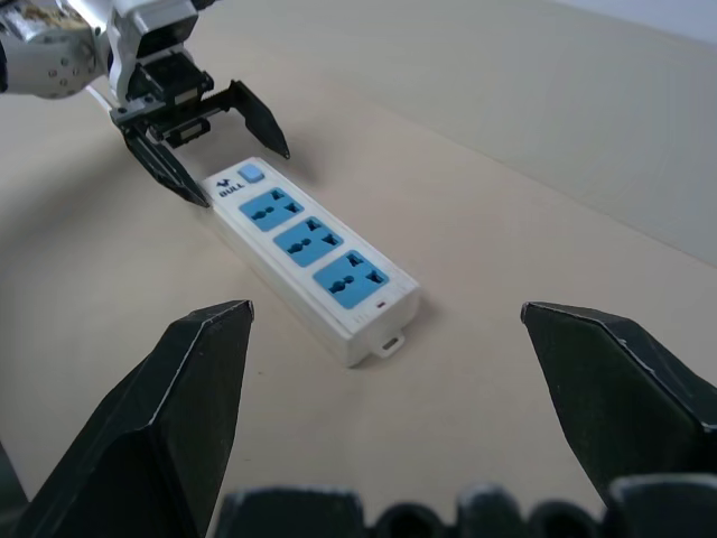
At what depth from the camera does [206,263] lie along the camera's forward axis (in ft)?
1.035

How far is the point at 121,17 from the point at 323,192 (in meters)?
0.183

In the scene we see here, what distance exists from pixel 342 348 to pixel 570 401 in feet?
0.566

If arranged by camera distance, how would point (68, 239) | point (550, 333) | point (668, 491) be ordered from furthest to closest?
point (68, 239) → point (550, 333) → point (668, 491)

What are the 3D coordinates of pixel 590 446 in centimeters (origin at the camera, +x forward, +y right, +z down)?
(7.8, 4.3, 3.2)

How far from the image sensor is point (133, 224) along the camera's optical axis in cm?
34.7

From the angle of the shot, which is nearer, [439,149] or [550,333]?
[550,333]

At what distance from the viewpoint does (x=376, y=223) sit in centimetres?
34.1

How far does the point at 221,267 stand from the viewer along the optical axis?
0.313 meters

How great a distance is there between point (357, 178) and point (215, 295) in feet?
0.521

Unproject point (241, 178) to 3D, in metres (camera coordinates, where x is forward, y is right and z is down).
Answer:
(0.328, -0.083, -0.067)

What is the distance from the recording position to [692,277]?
30.3cm

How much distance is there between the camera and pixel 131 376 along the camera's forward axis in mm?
65

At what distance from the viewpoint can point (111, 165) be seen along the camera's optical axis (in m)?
0.401

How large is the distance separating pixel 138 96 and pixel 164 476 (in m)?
0.348

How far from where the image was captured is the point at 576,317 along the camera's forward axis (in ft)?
0.267

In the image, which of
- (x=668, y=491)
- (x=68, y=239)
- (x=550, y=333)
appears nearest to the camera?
(x=668, y=491)

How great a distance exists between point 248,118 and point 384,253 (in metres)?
0.175

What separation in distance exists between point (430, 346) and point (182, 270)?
18.0cm

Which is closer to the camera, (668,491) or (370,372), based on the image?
(668,491)

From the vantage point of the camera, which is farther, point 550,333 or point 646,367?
point 550,333

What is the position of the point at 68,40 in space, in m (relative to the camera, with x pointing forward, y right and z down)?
(0.324, -0.211, -0.170)

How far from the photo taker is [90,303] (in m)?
0.295
